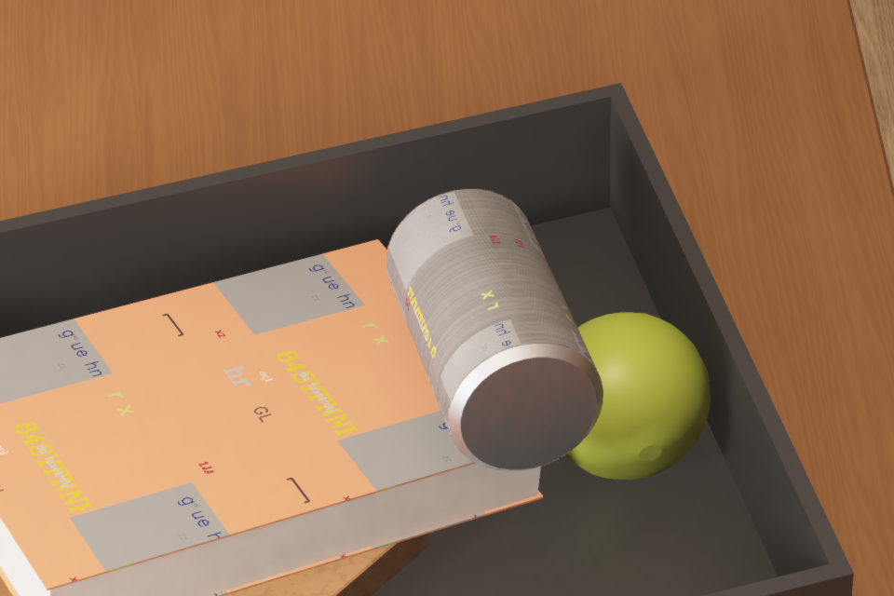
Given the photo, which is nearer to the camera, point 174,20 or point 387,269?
point 387,269

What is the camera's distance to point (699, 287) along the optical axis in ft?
4.704

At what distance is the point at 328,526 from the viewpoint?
4.491ft

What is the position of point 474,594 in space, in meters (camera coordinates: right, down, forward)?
(0.012, 0.126, 1.414)

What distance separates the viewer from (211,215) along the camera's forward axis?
1499mm

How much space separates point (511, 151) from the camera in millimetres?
1524

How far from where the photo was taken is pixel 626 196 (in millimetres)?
1532

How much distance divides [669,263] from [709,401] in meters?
0.078

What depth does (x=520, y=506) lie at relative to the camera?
1446 millimetres

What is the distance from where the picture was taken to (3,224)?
4.834 ft

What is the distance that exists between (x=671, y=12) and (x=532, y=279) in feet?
1.047

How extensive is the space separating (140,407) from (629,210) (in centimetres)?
26.5

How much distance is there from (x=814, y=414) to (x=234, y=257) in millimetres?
274

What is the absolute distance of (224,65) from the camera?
1.650m

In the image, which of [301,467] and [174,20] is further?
[174,20]

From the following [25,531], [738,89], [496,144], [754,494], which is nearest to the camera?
[25,531]

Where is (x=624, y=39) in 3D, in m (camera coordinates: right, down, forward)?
(0.088, -0.129, 1.653)
